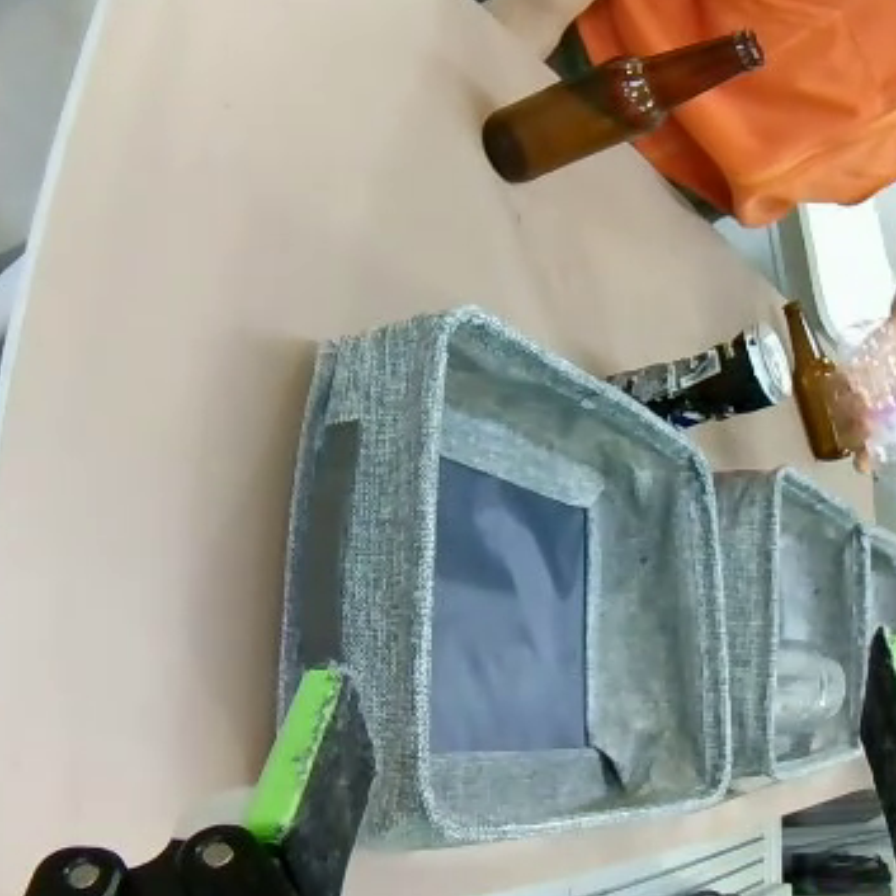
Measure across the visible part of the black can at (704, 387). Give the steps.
Real size ≈ 4.6 cm
Edges: (693, 355), (716, 419)
Size in pixels = √((716 - 693)² + (419 - 355)²) = 68 px
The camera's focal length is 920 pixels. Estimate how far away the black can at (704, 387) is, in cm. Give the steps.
Distance from the camera = focal length × real size / size in pixels = 920 × 4.6 / 68 = 62.2 cm
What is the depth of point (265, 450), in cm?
41.4
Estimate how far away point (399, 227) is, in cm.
52.3
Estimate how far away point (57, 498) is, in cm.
32.8
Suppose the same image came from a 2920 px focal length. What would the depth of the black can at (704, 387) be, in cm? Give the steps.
Distance from the camera = focal length × real size / size in pixels = 2920 × 4.6 / 68 = 197.5 cm
